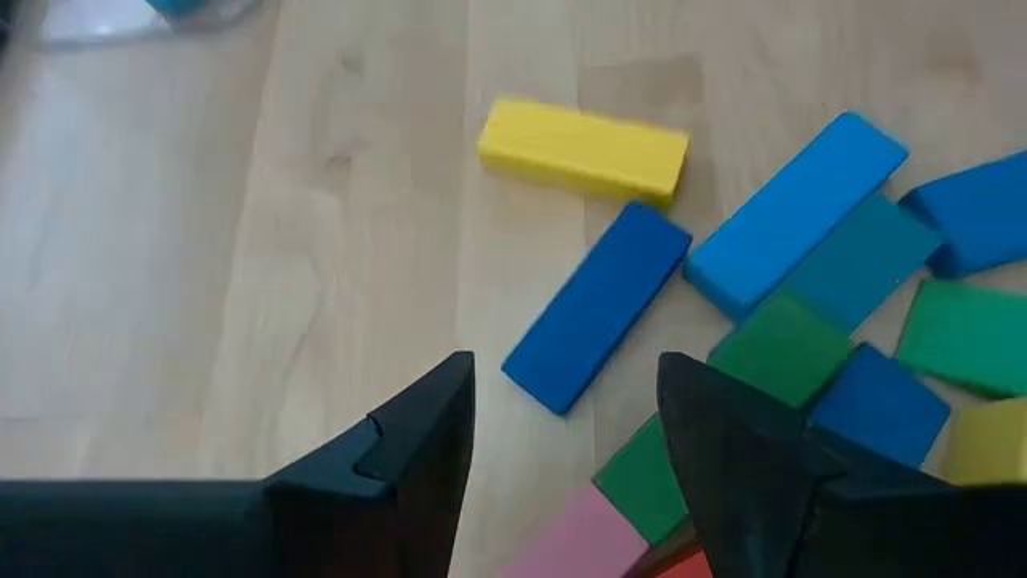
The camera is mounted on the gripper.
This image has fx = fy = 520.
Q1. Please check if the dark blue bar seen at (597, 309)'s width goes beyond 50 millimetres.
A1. no

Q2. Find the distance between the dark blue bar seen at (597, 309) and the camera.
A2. I'd say 165 millimetres.

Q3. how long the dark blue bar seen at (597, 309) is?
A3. Looks like 72 millimetres.

